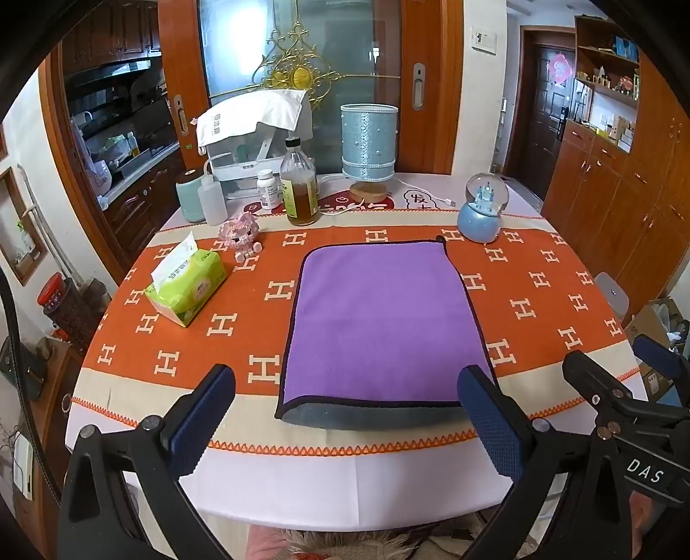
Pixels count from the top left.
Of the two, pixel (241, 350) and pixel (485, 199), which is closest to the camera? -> Pixel (241, 350)
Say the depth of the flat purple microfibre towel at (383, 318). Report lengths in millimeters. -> 395 millimetres
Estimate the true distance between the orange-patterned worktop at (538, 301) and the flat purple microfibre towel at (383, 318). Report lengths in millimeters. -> 315 millimetres
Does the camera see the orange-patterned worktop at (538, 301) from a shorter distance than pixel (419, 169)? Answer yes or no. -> Yes
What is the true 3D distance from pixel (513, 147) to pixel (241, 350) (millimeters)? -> 3587 millimetres
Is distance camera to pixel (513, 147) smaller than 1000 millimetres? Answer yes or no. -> No
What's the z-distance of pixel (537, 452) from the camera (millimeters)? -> 51 millimetres
